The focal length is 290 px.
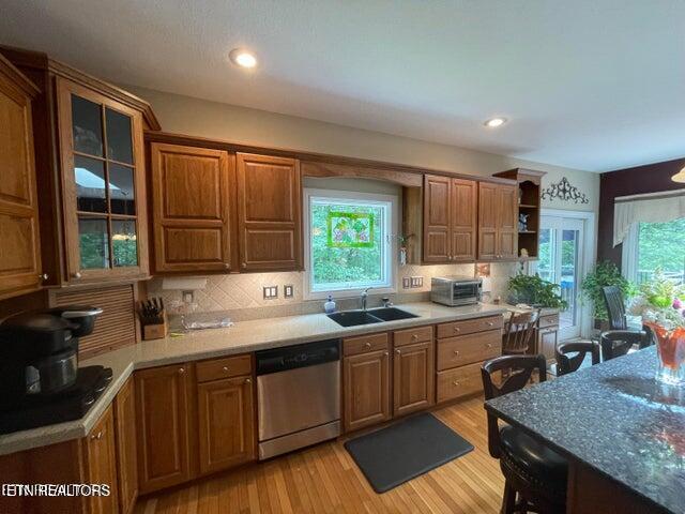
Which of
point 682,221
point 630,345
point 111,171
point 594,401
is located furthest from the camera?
point 682,221

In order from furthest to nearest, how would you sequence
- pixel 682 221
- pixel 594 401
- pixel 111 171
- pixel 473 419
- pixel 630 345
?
pixel 682 221
pixel 473 419
pixel 630 345
pixel 111 171
pixel 594 401

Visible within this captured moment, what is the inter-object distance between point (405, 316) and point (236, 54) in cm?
236

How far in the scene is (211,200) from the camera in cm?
202

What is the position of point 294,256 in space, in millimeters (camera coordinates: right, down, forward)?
(-381, -4, 2295)

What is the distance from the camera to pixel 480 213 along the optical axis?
3.17 m

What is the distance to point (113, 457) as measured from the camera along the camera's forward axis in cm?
143

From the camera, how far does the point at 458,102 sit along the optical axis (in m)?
2.28

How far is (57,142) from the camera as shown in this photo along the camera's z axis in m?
1.42

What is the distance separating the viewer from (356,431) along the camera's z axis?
7.77 ft

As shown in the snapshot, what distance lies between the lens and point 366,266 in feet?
10.0

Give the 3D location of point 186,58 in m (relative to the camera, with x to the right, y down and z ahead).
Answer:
(-0.94, -1.20, 1.73)

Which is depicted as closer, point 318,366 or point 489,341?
point 318,366

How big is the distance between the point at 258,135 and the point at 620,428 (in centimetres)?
277

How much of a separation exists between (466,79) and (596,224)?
415 cm

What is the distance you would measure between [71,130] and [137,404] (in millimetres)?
1525

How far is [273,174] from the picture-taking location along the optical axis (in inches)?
86.5

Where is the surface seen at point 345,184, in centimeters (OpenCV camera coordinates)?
(3, -71, 284)

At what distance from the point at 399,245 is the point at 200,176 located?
1991 mm

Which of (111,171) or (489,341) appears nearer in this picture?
(111,171)

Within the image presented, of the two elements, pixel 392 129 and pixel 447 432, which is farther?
pixel 392 129

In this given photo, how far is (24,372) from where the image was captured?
3.75 ft

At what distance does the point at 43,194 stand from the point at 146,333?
39.9 inches
